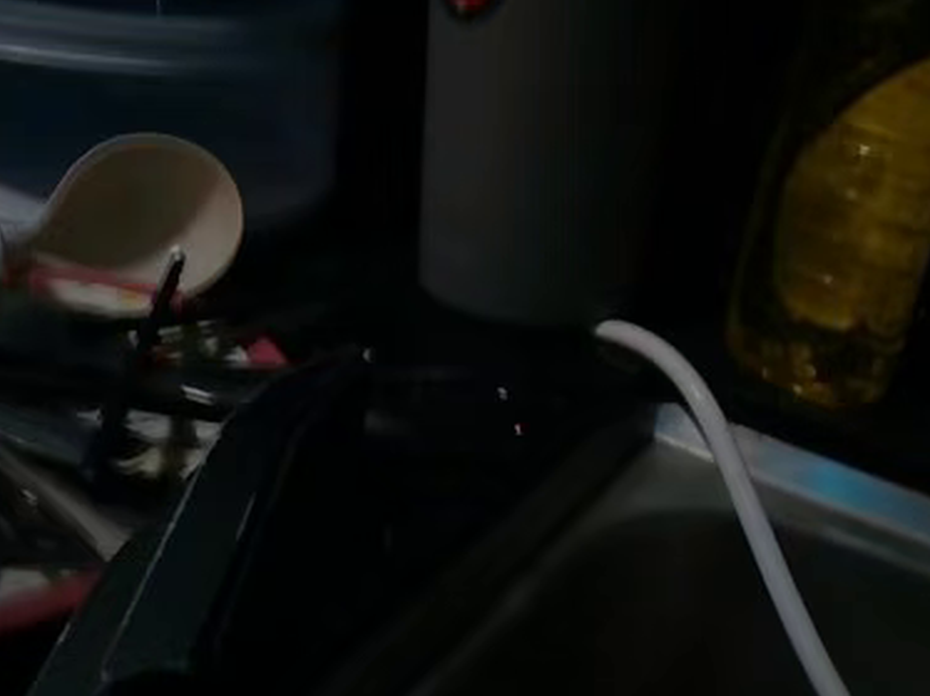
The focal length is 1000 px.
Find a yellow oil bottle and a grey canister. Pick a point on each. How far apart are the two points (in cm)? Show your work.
Yellow oil bottle: at (854, 192), depth ≈ 44.7 cm
Grey canister: at (545, 23), depth ≈ 42.1 cm
Offset across the image ≈ 15.3 cm
Depth offset = 44.7 − 42.1 = 2.6 cm
Distance = √(offset across the image² + depth offset²) = √(15.3² + 2.6²) = 15.5 cm
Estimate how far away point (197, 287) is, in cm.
42.9
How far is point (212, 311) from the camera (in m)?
0.390
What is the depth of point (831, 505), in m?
0.419
